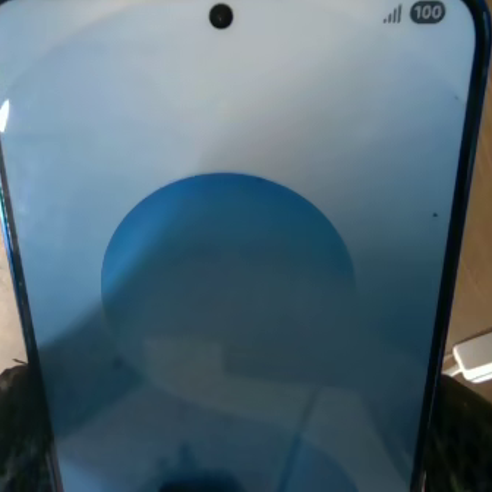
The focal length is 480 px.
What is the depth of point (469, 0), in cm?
6.6
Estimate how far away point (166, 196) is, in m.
0.078
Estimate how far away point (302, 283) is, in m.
0.081
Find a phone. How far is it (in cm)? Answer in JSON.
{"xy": [230, 116], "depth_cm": 7.2}
